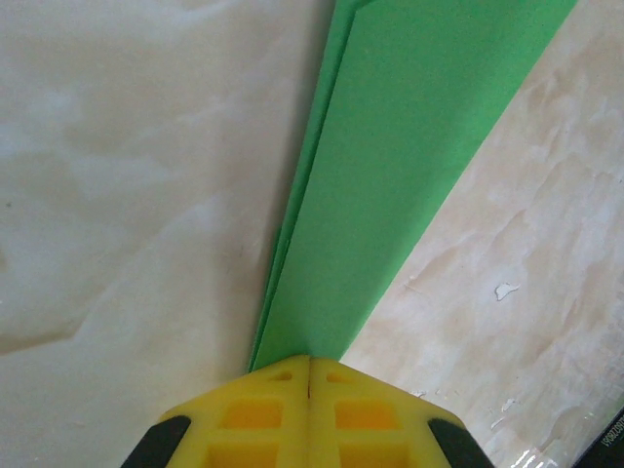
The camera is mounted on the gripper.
Is the gripper to the left of the paper located at (409, 175) in the image? Return a boolean.
true

how far do I still have to push forward to be even with the paper located at (409, 175)
No need to be exact. Reply in plain English.
Only counting the approach direction, the paper located at (409, 175) is forward of the fingertip plane by 2 cm.

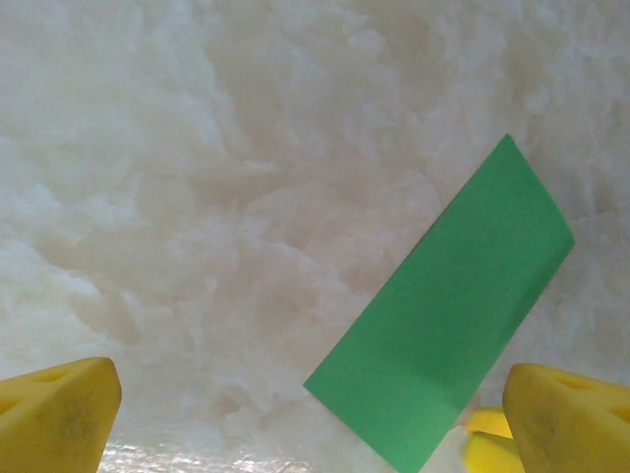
Is the gripper to the left of the paper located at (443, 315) in the image? Return a boolean.
true

how far do I still have to push forward to be even with the paper
No need to be exact. Reply in plain English.
Only counting the approach direction, the paper is forward of the fingertip plane by 12 cm.

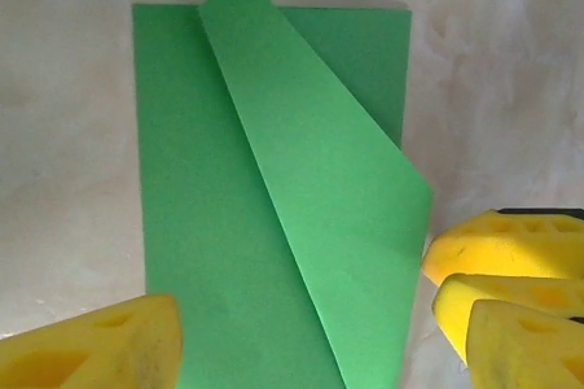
Is the gripper to the left of the plane located at (250, 249) in the image? Return a boolean.
false

how far do I still have to push forward to be even with the plane located at (250, 249)
No need to be exact. Reply in plain English.
Only counting the approach direction, the plane located at (250, 249) is forward of the fingertip plane by 5 cm.

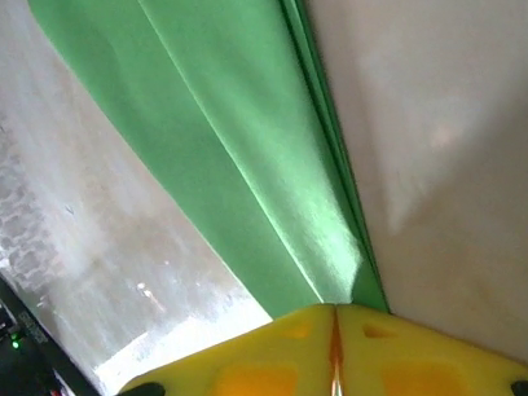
Is the gripper to the left of the paper located at (198, 82) in the image? Return a boolean.
false

how far do I still have to push forward to be even with the paper located at (198, 82)
No need to be exact. Reply in plain English.
Only counting the approach direction, the paper located at (198, 82) is forward of the fingertip plane by 2 cm.

